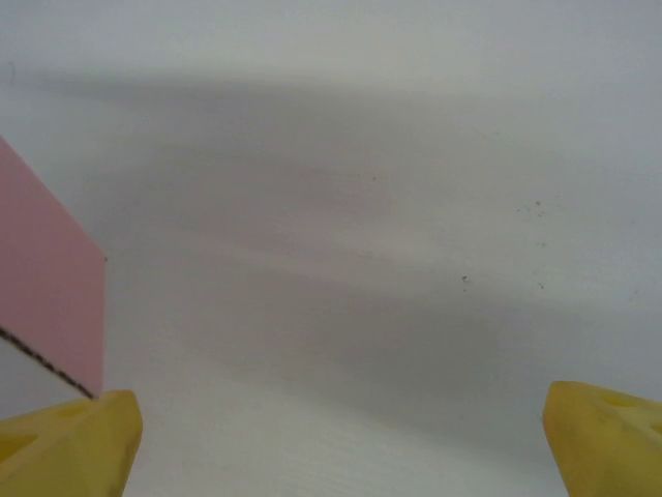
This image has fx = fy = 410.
What's the distance from my viewpoint to the point at (544, 35), in cm?
=> 32.5cm
Which of the point at (369, 184) and the point at (92, 98) is the camera farther from?
=> The point at (92, 98)
distance from camera to the point at (437, 452), in cm?
=> 19.9cm
What's the as-the-crow-flies distance from the point at (369, 184) to the point at (307, 256), in cm?
=> 6.7cm
which one closer to camera, the point at (148, 269) or the point at (501, 359)?
=> The point at (501, 359)
So how far away from us is the point at (307, 256) in this picture, in cm?
=> 26.0cm
